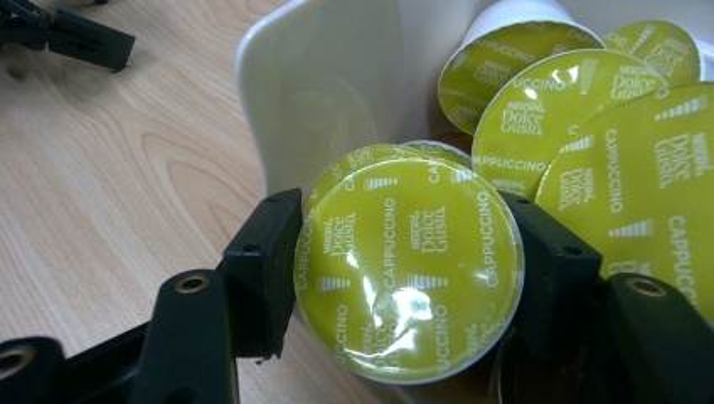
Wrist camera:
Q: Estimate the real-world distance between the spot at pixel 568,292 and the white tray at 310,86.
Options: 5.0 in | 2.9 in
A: 2.9 in
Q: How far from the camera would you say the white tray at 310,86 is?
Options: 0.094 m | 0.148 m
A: 0.094 m
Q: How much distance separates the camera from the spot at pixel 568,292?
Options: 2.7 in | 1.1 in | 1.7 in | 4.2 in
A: 2.7 in
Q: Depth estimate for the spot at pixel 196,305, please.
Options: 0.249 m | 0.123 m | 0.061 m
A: 0.061 m
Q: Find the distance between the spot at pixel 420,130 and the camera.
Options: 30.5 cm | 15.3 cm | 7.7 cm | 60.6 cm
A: 15.3 cm
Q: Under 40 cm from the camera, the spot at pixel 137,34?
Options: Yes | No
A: Yes
